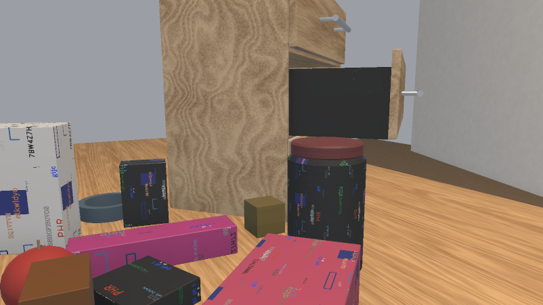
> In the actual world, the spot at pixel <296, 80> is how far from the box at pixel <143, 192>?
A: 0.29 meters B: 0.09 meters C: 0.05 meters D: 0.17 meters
A: 0.29 meters
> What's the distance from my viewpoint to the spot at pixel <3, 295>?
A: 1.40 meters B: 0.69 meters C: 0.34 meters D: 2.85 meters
C: 0.34 meters
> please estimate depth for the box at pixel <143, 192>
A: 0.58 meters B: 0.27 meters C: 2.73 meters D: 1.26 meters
A: 0.58 meters
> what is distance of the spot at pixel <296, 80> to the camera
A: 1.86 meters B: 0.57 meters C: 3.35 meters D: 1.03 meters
B: 0.57 meters
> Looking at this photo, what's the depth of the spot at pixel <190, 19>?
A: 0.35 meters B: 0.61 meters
B: 0.61 meters
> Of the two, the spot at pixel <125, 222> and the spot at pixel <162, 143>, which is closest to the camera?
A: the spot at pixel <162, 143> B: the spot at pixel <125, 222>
B: the spot at pixel <125, 222>
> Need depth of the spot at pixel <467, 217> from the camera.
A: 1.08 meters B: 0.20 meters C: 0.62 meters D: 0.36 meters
C: 0.62 meters
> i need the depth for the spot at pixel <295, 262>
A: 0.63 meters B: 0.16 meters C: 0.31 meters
C: 0.31 meters
